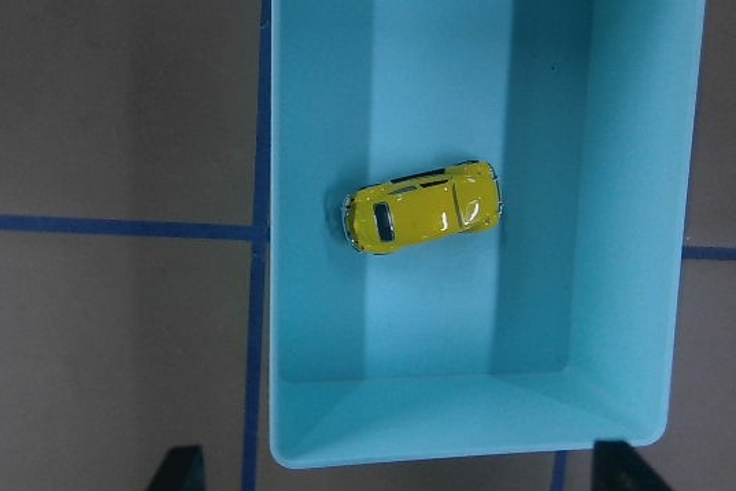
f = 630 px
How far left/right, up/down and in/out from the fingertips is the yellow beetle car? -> 1.2 inches to the right, then 1.8 inches up, then 9.9 inches forward
